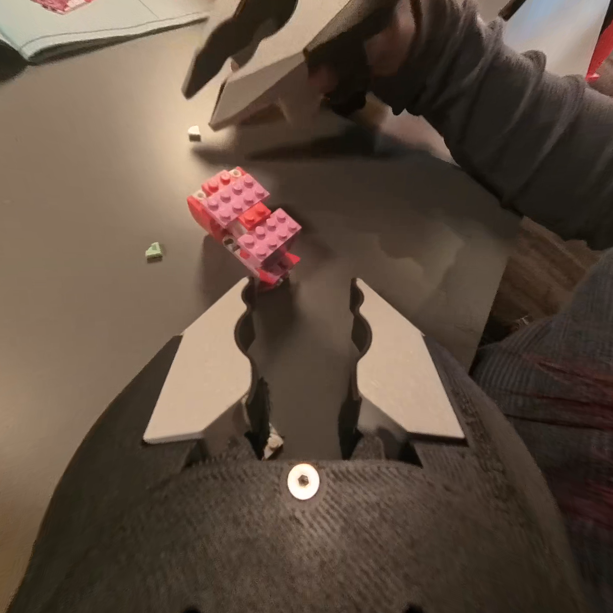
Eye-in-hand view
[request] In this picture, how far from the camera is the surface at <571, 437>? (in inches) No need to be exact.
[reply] 6 inches
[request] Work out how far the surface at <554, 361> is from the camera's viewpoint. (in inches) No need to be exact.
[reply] 7 inches
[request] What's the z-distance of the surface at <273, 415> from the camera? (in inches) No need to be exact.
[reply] 6 inches
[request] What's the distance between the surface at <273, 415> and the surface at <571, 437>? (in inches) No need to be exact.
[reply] 6 inches
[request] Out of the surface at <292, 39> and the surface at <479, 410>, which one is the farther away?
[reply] The surface at <292, 39>
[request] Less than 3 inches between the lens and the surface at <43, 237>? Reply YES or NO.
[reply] NO
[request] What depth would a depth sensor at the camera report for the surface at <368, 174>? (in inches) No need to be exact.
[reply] 9 inches
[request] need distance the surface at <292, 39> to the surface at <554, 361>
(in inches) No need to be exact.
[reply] 10 inches
